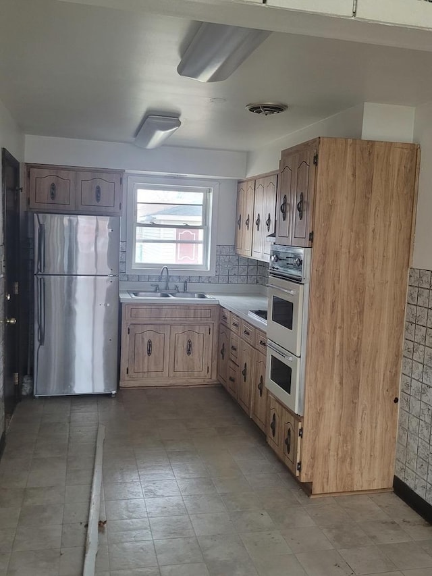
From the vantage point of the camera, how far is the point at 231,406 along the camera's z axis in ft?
16.2

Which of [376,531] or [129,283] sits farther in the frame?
[129,283]

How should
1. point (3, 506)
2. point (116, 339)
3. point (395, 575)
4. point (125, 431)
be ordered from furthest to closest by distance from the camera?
point (116, 339) → point (125, 431) → point (3, 506) → point (395, 575)

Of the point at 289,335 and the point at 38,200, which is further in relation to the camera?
the point at 38,200

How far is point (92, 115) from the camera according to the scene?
3986 millimetres

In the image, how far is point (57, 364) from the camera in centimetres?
493

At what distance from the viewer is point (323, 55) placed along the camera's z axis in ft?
7.93

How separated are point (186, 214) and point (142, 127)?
5.73ft

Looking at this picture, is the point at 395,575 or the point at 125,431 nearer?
the point at 395,575

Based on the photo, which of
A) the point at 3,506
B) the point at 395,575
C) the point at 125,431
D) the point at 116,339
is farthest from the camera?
the point at 116,339

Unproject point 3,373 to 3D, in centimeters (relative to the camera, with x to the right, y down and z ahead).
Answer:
(-153, 61, 391)

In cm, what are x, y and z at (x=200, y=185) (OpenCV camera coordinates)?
(-17, -111, 588)

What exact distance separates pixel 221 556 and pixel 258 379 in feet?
5.76

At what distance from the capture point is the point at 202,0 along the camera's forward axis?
118cm

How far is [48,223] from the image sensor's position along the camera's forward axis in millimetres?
4793

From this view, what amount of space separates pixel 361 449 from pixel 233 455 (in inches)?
37.6

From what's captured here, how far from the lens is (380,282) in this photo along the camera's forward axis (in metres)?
3.23

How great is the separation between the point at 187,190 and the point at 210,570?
4.15 m

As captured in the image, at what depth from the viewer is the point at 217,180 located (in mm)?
5883

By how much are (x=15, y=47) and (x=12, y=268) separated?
2.22 m

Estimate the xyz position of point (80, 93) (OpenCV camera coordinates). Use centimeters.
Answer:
(-82, -118, 331)

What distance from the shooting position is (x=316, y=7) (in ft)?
3.94

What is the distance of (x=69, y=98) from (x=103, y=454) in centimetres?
239
